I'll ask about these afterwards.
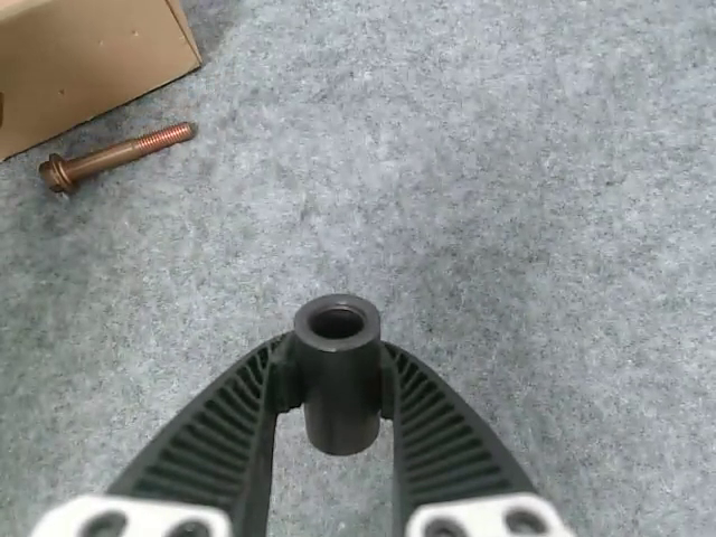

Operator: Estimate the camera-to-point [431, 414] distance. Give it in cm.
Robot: 10.2 centimeters
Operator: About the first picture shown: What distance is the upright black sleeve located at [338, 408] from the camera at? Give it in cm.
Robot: 12.1 centimeters
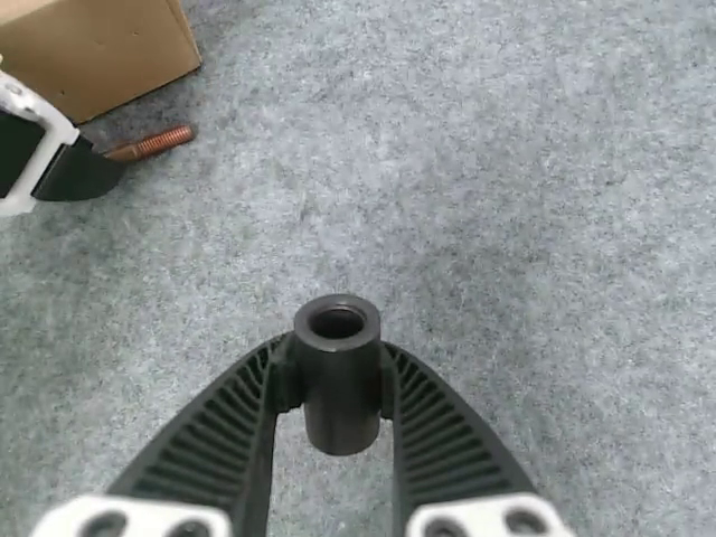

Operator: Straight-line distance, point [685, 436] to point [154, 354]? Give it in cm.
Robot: 23.0 centimeters
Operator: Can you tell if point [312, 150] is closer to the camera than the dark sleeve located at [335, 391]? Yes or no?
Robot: No
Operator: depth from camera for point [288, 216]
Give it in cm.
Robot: 24.9 centimeters
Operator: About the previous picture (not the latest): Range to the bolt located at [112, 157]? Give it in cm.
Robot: 25.8 centimeters
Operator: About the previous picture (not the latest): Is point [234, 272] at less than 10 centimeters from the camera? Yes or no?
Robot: No
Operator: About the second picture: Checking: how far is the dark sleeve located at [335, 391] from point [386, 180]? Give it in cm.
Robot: 15.3 centimeters
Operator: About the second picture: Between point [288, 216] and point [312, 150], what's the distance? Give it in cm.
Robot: 3.9 centimeters
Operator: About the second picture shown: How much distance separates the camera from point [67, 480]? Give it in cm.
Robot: 21.6 centimeters
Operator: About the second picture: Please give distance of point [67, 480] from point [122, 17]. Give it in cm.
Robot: 20.8 centimeters
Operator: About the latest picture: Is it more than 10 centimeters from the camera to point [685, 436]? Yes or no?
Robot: Yes
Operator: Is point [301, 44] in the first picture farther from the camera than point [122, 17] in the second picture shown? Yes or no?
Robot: Yes
